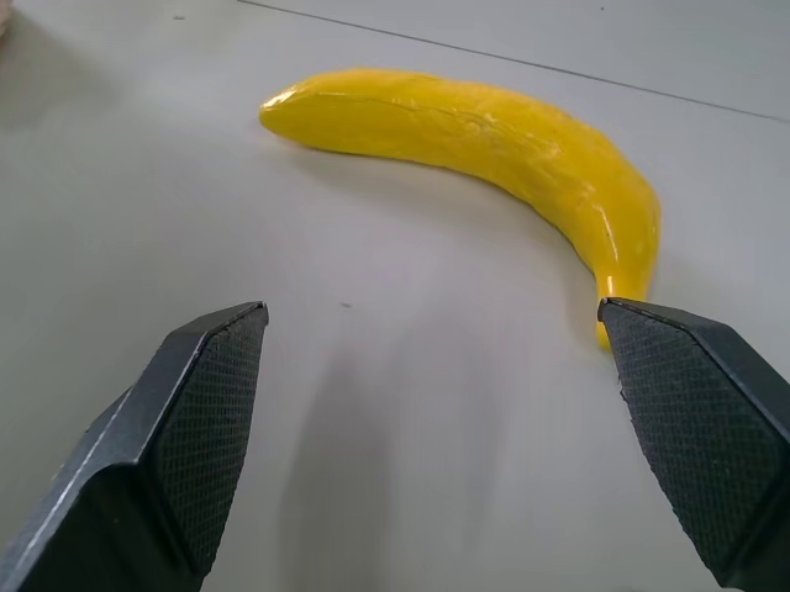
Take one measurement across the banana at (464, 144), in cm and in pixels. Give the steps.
Real size: about 12.4 cm
Opposite edges: (324, 74), (660, 244)
Size in the image = sqrt((660 - 324)^2 + (244 - 74)^2) = 377 px
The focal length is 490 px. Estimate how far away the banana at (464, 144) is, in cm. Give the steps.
Distance from the camera = focal length * real size / size in the image = 490 * 12.4 / 377 = 16.1 cm
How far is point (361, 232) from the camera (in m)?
0.16
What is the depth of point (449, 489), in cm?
11.0
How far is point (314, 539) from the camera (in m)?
0.10
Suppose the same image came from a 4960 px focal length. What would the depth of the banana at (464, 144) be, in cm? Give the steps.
Distance from the camera = focal length * real size / size in the image = 4960 * 12.4 / 377 = 163.1 cm
